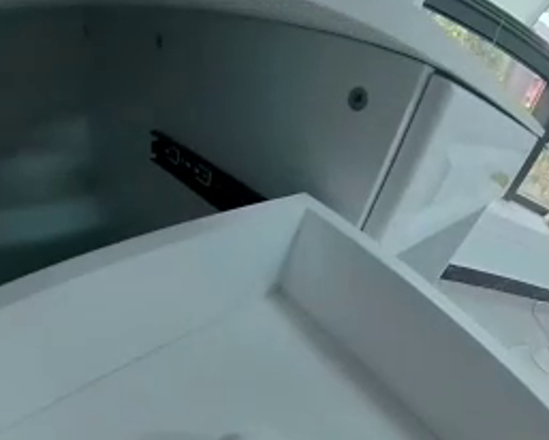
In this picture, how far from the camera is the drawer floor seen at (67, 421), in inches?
5.3

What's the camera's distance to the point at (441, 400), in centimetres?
17.2

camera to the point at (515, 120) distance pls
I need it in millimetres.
349

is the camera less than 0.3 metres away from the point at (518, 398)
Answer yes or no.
Yes

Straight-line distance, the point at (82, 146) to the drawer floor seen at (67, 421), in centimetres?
57.2

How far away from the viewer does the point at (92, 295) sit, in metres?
0.138

